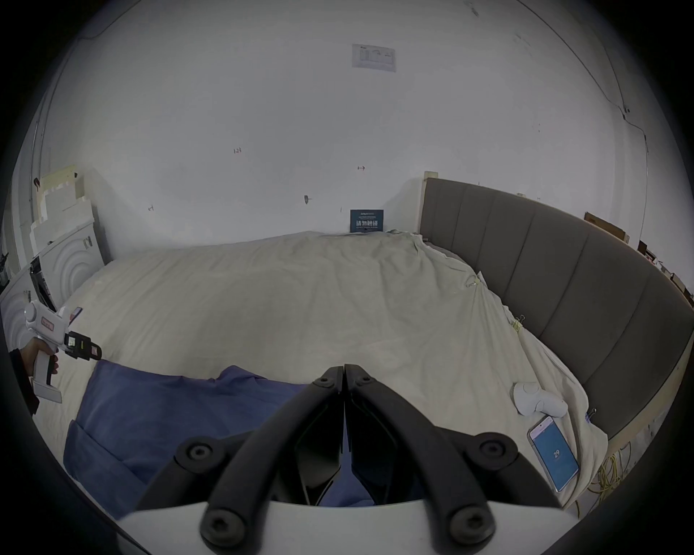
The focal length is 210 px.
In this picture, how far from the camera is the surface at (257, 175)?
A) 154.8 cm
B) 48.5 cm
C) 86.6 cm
C
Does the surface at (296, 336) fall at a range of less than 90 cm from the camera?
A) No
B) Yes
B
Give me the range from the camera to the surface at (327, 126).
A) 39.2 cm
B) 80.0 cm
B
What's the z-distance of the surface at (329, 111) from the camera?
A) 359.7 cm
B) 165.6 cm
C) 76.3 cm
C
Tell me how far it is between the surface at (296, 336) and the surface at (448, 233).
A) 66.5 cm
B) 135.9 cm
A
